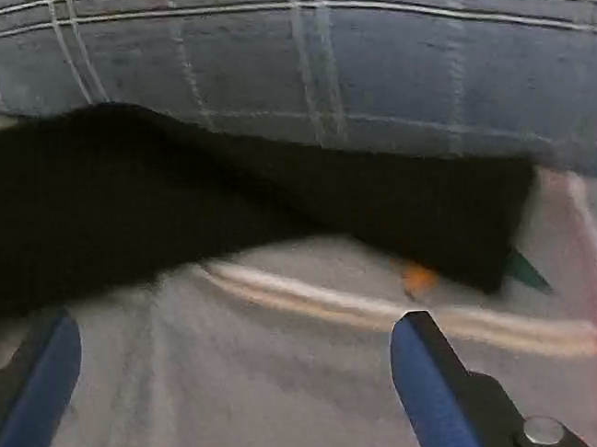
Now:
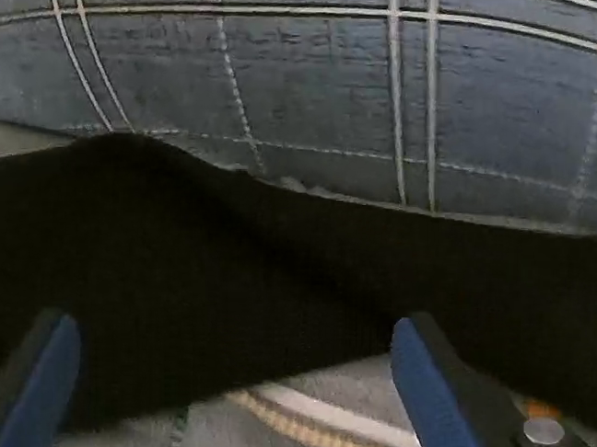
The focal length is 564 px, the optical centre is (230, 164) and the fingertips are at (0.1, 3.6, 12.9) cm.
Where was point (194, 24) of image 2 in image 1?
[157, 25]
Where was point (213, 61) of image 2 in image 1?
[171, 51]
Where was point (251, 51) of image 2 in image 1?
[199, 42]
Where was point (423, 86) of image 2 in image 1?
[323, 56]
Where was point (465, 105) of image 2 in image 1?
[357, 67]
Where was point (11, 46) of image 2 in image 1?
[18, 53]
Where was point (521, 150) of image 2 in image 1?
[405, 98]
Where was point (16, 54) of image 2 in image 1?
[22, 59]
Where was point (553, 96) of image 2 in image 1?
[421, 53]
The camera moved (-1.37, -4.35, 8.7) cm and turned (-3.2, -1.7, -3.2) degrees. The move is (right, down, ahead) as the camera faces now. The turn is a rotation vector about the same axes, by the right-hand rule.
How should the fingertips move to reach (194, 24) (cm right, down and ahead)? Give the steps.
Same point in image 1: (157, 25)
Lens distortion: small
Corrected for the turn = (157, 25) rotated by (3.2, 1.7, 3.2) degrees = (182, -12)
Shift in y = -12 − 24 = -36 px
Pixels from centre = -12 − 164 = -176 px
Depth = (focal length × move down − pixels from centre × move ahead) ÷ shift = (564 × (-4.35) − (-176) × 8.7) ÷ (-36) = (-2453.4 − (-1531.2)) ÷ (-36) = -922.2 ÷ (-36) = 25.6 cm
Right of the camera ≈ -1.7 cm
Down from the camera ≈ -6.5 cm
Offset = (right, down, depth) − fingertips = (-1.7, -6.5, 25.6) − (0.1, 3.6, 12.9) = (-1.8, -10.1, 12.7) cm
If I closed now, would that point be between the fingertips? no
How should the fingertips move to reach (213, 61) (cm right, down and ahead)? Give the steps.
Same point in image 1: (171, 51)
Lens distortion: small
Corrected for the turn = (171, 51) rotated by (3.2, 1.7, 3.2) degrees = (195, 15)
Shift in y = 15 − 61 = -46 px
Pixels from centre = 15 − 164 = -149 px
Depth = (focal length × move down − pixels from centre × move ahead) ÷ shift = (564 × (-4.35) − (-149) × 8.7) ÷ (-46) = (-2453.4 − (-1296.3)) ÷ (-46) = -1157.1 ÷ (-46) = 25.2 cm
Right of the camera = (x − centre x) × depth ÷ focal length = (213 − 230) × 25.2 ÷ 564 = -0.8 cm
Down from the camera = (y − centre y) × depth ÷ focal length = (61 − 164) × 25.2 ÷ 564 = -4.6 cm
Offset = (right, down, depth) − fingertips = (-0.8, -4.6, 25.2) − (0.1, 3.6, 12.9) = (-0.9, -8.2, 12.3) cm
If I closed now, would that point be between the fingertips? no
